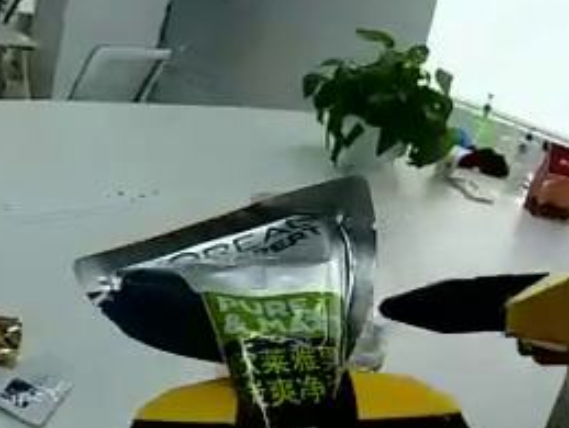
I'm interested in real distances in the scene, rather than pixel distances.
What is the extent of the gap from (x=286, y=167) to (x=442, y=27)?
76.00 inches

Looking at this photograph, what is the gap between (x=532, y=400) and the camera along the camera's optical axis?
411mm

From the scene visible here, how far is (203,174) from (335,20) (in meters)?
2.286

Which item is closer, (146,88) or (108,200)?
(108,200)

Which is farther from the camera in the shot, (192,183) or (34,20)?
(34,20)

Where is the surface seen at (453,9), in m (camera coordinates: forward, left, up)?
(2.346, -0.971, 1.150)

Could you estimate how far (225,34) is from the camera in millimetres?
3303

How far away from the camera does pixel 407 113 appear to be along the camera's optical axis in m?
0.976

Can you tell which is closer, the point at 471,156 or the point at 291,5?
the point at 471,156

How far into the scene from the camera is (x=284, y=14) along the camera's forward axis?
2.969 m

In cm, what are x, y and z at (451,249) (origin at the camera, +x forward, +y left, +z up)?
(77.2, -28.9, -6.5)

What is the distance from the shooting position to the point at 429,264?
27.21 inches

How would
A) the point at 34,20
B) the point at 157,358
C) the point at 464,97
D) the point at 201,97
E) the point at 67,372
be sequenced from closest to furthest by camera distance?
the point at 67,372
the point at 157,358
the point at 464,97
the point at 34,20
the point at 201,97

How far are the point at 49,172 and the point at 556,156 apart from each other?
1184 millimetres

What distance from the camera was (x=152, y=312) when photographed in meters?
0.130

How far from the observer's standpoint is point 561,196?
3.674 ft

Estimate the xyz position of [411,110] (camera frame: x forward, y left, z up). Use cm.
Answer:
(97.4, -28.0, 22.3)

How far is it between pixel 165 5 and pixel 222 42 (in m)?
0.575

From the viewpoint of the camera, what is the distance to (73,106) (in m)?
1.061

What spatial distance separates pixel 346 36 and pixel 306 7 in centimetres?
38.0

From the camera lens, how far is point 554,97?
2096 millimetres

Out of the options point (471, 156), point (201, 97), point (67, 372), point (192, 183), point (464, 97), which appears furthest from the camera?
point (201, 97)

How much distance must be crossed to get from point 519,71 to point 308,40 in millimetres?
1374
